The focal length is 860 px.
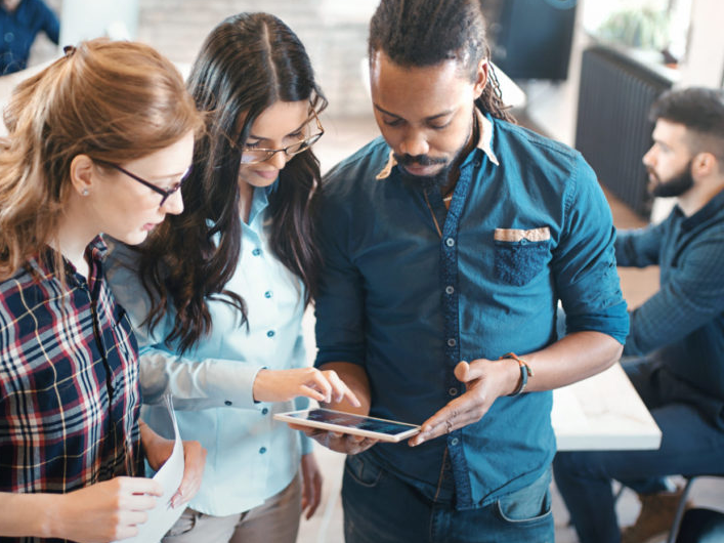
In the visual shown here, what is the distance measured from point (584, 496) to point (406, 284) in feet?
3.82

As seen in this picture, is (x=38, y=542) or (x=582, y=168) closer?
(x=38, y=542)

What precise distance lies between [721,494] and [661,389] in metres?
0.61

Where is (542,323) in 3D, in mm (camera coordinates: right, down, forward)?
(301, 87, 1463)

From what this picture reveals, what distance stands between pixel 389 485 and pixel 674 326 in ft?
3.68

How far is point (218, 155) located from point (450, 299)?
435 mm

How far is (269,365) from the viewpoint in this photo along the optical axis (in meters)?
1.51

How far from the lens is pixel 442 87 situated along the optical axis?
4.20ft

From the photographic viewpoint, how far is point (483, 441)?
146cm

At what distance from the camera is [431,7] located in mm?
1276

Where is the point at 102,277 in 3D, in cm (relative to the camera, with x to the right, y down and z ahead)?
(-38, 1, 123)

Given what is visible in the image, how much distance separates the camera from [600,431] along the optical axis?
1.86 metres

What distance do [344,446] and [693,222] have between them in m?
1.44

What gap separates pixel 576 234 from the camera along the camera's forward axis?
1391mm

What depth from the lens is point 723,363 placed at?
235cm

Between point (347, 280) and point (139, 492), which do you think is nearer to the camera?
point (139, 492)

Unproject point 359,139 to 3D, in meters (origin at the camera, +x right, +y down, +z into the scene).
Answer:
(-0.02, -0.93, 6.13)

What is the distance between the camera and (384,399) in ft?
4.97

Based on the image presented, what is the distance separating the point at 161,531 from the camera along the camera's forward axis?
1300 millimetres

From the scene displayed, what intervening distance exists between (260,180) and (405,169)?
0.23 m
